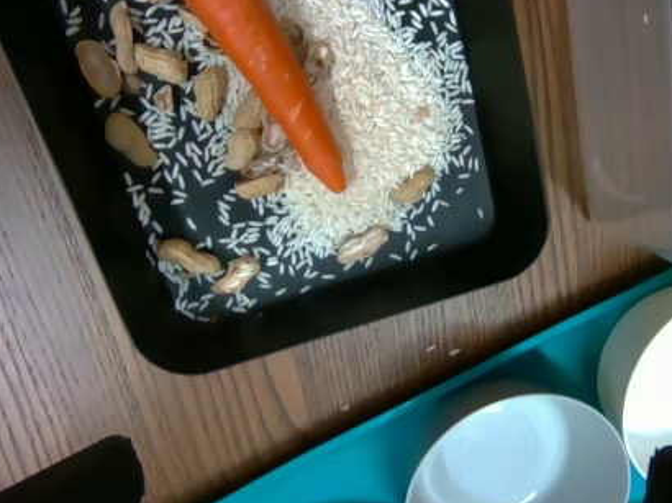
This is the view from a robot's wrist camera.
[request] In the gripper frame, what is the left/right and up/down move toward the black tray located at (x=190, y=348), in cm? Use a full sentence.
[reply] The sideways and vertical offset from the gripper's axis to the black tray located at (x=190, y=348) is 9cm to the left and 6cm down.
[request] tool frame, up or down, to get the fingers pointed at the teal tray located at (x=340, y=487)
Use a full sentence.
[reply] In the tool frame, the vertical direction toward the teal tray located at (x=340, y=487) is down.
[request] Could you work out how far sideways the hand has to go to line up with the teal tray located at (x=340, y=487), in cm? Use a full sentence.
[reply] Seen from the wrist camera, the teal tray located at (x=340, y=487) is offset from the fingertips by 3cm to the left.
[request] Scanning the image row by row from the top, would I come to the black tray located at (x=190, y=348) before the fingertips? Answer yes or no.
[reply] Yes.
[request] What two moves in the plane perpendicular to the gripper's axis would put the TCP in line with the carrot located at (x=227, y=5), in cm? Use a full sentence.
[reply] The in-plane displacement from the gripper axis to the carrot located at (x=227, y=5) amounts to 6cm to the left and 8cm up.
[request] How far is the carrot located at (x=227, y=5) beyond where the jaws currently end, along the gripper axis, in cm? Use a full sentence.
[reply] To be level with the carrot located at (x=227, y=5), the gripper must still advance 15cm.
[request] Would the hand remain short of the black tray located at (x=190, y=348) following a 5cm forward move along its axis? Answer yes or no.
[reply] Yes.
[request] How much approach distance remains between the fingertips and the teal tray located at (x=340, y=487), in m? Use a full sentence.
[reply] Counting only the direction the gripper points, the teal tray located at (x=340, y=487) is ahead of the jaw tips by 0.15m.
